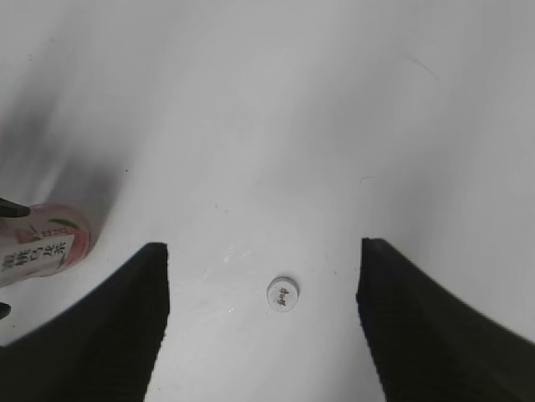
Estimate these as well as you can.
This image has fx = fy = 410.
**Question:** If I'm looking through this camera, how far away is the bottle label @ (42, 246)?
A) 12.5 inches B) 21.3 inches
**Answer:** A)

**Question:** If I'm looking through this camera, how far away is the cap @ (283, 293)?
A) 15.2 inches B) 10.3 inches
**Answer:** A)

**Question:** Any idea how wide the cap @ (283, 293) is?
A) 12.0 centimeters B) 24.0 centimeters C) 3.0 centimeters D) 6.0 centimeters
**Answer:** C)

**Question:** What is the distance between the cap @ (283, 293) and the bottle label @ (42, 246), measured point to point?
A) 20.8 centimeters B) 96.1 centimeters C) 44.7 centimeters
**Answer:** A)

